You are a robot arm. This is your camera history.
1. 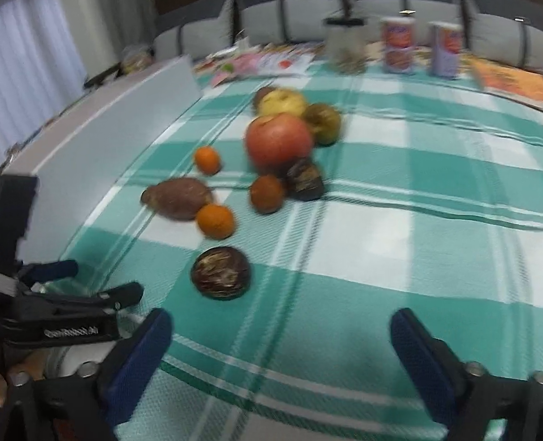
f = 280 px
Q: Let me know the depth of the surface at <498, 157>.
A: 23.4 cm
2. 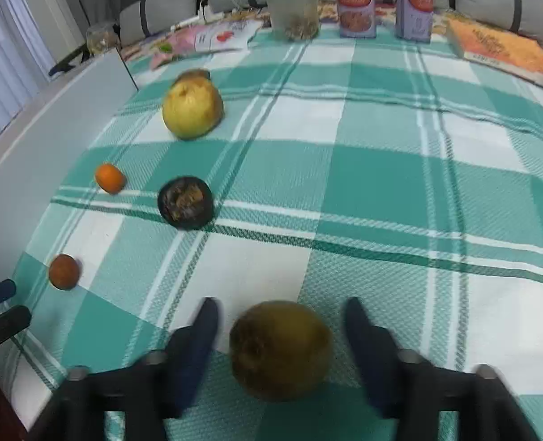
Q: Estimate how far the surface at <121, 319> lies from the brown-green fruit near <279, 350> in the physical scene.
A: 13.9 cm
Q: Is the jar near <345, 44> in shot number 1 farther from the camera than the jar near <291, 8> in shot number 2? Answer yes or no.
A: yes
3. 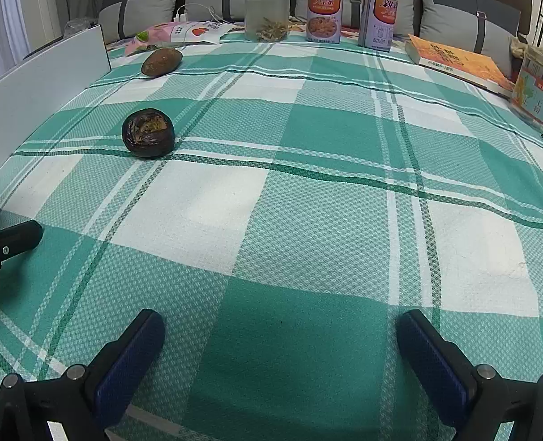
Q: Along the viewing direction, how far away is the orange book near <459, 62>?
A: 36.0 cm
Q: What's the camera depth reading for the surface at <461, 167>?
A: 17.8 cm
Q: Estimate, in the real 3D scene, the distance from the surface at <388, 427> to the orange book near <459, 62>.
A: 56.1 cm
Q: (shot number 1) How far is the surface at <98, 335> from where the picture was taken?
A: 13.6 cm
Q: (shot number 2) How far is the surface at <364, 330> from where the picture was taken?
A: 8.2 cm
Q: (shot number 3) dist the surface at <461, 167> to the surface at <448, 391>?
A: 18.1 cm
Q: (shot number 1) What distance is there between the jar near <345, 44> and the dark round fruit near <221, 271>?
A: 49.5 cm
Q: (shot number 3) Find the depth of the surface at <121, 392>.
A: 6.3 cm
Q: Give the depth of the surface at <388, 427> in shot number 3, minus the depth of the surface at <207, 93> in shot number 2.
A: -17.0 cm
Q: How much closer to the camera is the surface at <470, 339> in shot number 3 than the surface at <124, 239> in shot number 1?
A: 16.4 cm
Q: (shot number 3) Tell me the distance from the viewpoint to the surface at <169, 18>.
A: 109.9 cm
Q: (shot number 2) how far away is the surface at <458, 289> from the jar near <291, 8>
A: 45.5 cm
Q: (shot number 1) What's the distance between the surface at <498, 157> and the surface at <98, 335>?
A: 41.0 cm
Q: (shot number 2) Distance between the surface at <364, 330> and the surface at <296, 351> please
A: 2.5 cm
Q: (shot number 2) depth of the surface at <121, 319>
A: 16.8 cm
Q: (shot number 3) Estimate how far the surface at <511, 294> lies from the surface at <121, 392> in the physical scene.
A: 18.8 cm
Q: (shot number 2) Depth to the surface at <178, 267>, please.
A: 18.4 cm
